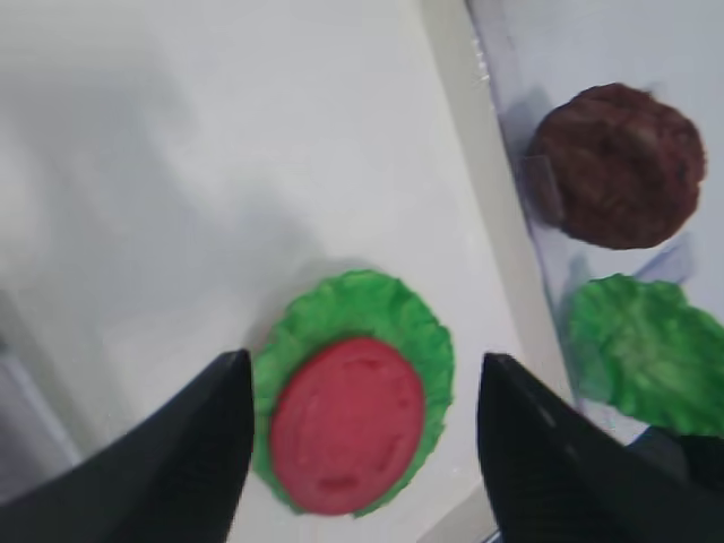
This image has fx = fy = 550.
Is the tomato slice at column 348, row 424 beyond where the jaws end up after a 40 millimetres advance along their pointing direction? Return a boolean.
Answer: True
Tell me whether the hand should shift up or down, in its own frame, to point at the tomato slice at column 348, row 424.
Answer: Down
